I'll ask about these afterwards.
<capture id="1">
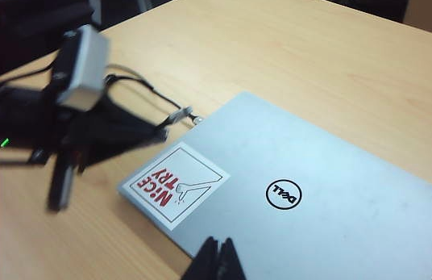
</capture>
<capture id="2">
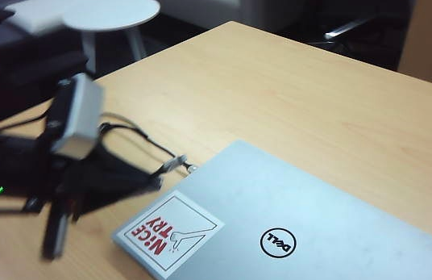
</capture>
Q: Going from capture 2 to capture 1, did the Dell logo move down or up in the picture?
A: up
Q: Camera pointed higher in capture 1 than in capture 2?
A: no
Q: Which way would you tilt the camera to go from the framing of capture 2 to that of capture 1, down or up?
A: down
